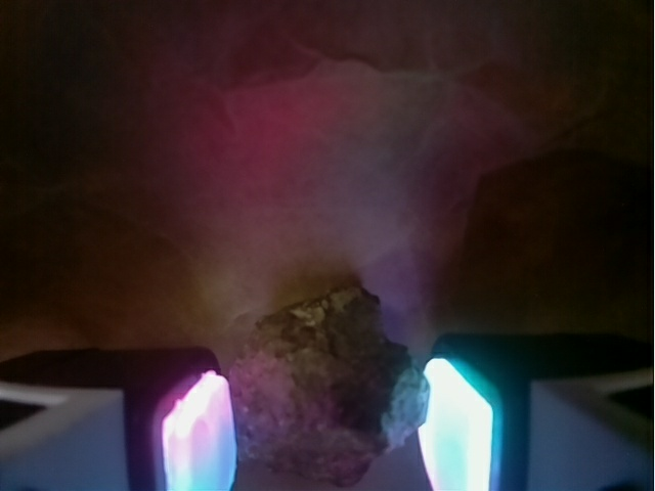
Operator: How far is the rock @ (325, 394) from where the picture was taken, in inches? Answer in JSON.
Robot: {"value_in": 1.9}
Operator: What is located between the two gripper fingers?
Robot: A rough, rock-like object.
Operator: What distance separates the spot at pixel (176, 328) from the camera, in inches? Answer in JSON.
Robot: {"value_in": 3.0}
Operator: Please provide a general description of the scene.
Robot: A rough, irregular, rock-like object sits at the lower centre of a dim view, between two gripper fingers with brightly glowing tips. The glow is pinkish on the left and bluish-white to teal on the right. Behind the object is a creased, brownish surface tinted with faint coloured light.
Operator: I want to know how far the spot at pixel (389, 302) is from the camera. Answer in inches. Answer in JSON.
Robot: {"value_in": 2.8}
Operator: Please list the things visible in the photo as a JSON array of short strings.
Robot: ["rough rock-like object", "left gripper finger with glowing tip", "right gripper finger with glowing tip", "creased brownish surface"]
